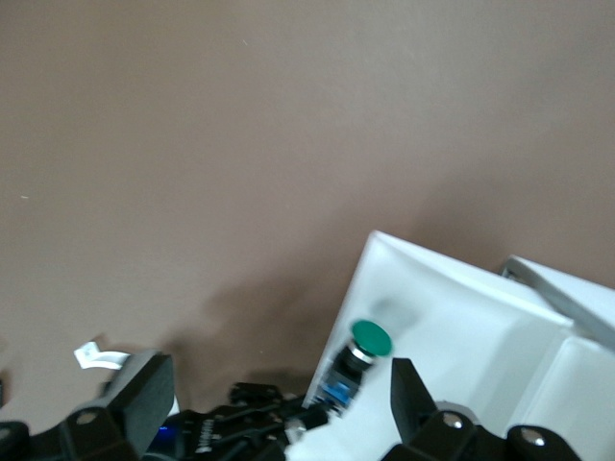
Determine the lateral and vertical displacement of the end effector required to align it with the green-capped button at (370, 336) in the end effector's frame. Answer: right 0.065m, down 0.050m
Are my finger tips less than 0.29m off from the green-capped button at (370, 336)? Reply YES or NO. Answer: YES
